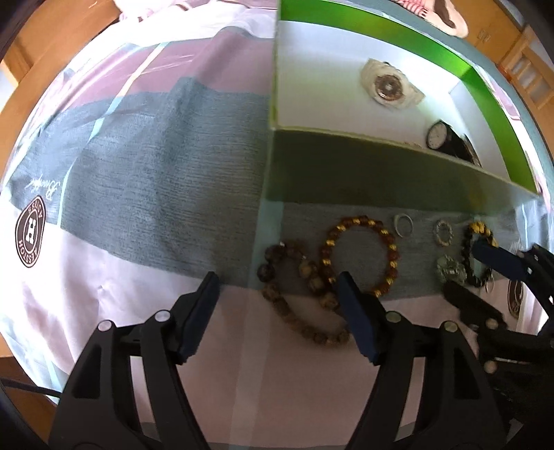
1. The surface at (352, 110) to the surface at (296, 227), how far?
0.121 metres
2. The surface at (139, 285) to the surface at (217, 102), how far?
0.153 metres
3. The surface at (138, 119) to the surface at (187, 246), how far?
0.130 metres
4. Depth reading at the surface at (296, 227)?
0.133 metres
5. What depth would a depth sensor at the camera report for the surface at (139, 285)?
0.111 metres
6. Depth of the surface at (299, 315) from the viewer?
0.118 metres
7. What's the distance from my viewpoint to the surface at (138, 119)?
0.146 metres
